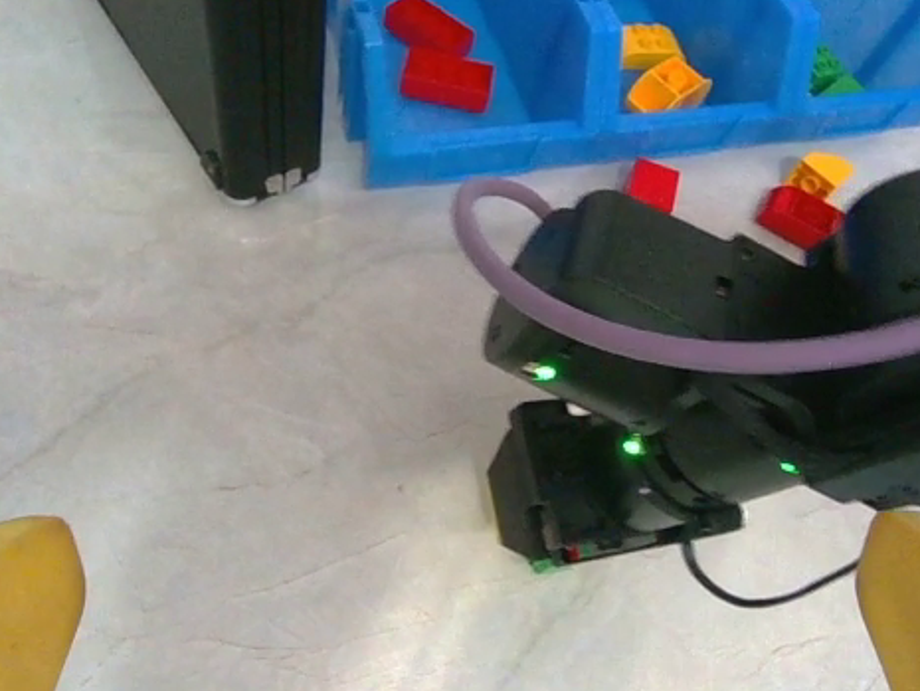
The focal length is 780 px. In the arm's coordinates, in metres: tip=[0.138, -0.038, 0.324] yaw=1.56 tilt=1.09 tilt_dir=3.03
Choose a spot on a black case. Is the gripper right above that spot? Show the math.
Black case: at (214, 4)
Spot straight below the gripper: below the picture
Offset right in the picture ≈ -0.089 m
Offset up in the picture ≈ 0.275 m
Picture right, in the arm's axes = (cos(yaw), sin(yaw)) = (cos(1.56), sin(1.56)) = (0.011, 1.000)
Picture up, in the arm's axes = (-sin(yaw), cos(yaw)) = (-1.000, 0.011)
Move = offset right · picture right + offset up · picture up = -0.089 · (0.011, 1.000) + 0.275 · (-1.000, 0.011) = (-0.276, -0.086) m
Target = tip + move = (0.138, -0.038) + (-0.276, -0.086) = (-0.138, -0.124) m
Distance to move = √((-0.276)² + (-0.086)²) = 0.289 m
Lined up (within 0.02 m)? 0.289 ≥ 0.02, so no
